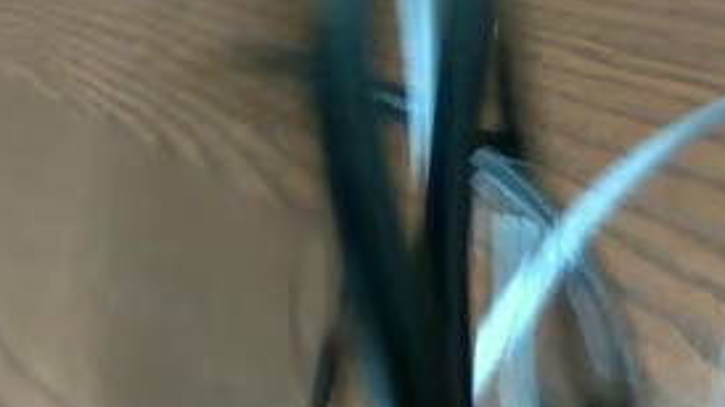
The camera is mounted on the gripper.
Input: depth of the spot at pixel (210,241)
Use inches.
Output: 17.8 in.
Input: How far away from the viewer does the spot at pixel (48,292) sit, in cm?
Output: 61.2 cm.
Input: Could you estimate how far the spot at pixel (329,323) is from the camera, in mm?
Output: 369 mm.
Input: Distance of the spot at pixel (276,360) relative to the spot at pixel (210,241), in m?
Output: 0.085 m.
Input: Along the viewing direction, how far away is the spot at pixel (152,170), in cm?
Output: 51.0 cm.
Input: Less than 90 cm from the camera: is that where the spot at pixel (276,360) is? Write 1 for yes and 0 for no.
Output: 1
